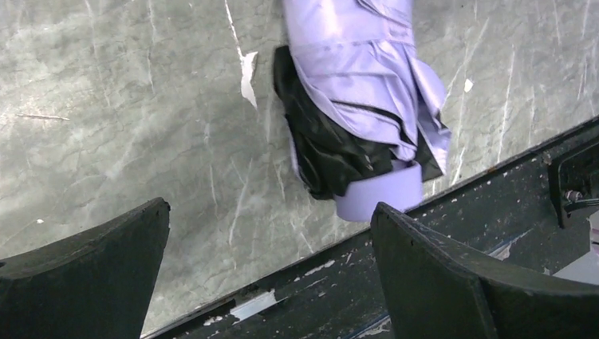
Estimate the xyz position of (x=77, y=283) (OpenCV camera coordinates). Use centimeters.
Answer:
(-5.4, 2.8, 8.1)

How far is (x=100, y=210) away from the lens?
6.83 inches

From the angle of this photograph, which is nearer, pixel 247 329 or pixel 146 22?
pixel 146 22

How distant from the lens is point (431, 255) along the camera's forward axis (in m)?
0.090

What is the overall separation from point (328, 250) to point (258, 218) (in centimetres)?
5.7

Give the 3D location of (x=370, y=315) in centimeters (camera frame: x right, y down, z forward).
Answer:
(5.2, 10.8, 25.7)

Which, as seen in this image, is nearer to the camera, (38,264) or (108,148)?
(38,264)

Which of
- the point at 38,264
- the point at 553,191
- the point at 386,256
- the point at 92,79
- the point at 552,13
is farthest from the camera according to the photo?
the point at 553,191

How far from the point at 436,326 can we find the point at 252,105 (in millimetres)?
151

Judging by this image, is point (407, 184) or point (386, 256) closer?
point (386, 256)

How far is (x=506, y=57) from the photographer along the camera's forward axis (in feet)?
0.939

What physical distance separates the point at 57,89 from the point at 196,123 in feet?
0.222

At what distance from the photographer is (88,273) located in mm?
86

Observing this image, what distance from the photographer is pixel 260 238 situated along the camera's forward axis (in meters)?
0.214

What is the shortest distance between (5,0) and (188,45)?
0.081 meters

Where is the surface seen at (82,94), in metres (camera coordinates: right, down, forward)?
(-0.107, -0.037, 0.164)

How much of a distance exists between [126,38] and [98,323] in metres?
0.138

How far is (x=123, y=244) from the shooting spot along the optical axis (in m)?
0.103

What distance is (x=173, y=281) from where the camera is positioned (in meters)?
0.195

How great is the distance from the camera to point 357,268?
0.248 metres

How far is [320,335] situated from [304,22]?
7.92 inches

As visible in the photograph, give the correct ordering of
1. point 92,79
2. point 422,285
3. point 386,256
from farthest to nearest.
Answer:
point 92,79 > point 386,256 > point 422,285

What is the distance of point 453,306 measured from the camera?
0.079 metres
